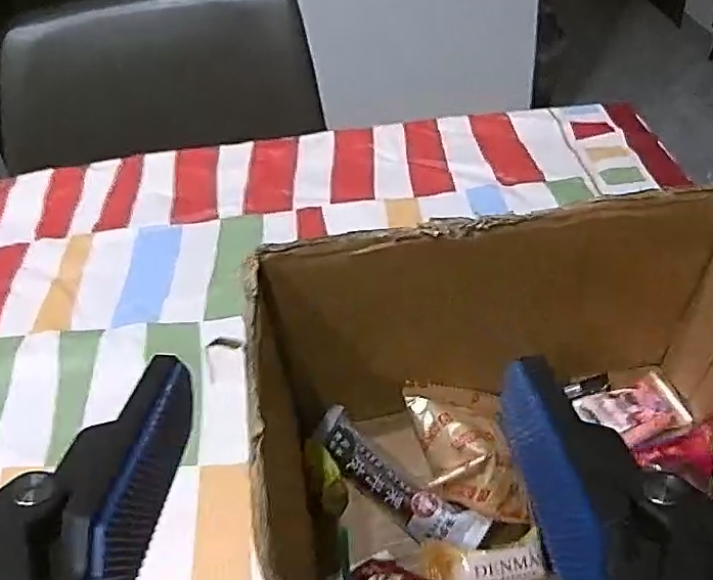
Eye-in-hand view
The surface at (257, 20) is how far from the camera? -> 24.5 in
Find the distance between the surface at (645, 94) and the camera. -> 77.1 in
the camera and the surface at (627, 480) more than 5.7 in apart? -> no
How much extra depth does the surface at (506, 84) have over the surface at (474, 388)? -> 41.6 in
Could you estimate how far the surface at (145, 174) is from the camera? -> 21.6 in
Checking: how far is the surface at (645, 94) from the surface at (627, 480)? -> 87.5 in
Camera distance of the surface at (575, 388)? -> 13.1 in
